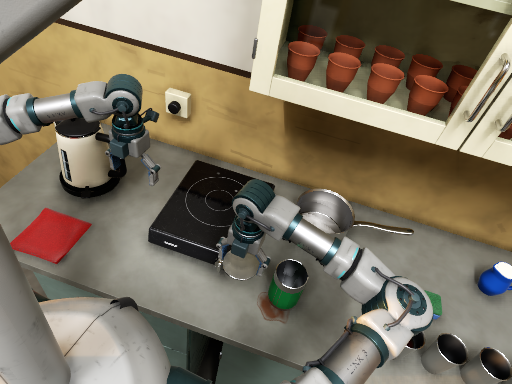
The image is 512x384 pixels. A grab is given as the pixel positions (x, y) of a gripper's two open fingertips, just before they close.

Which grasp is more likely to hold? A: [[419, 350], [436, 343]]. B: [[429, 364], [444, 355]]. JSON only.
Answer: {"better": "B", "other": "blocked"}

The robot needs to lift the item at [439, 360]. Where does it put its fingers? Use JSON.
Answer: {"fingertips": [[427, 339], [451, 375]]}

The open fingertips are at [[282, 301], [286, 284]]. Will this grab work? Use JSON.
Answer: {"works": true}

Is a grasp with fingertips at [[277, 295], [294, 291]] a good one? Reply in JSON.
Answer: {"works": false, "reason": "finger_hits_object"}

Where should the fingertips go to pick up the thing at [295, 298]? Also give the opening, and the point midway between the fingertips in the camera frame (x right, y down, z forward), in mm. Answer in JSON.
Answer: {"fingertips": [[270, 280], [301, 297]], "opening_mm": 86, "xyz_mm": [74, 242, 884]}

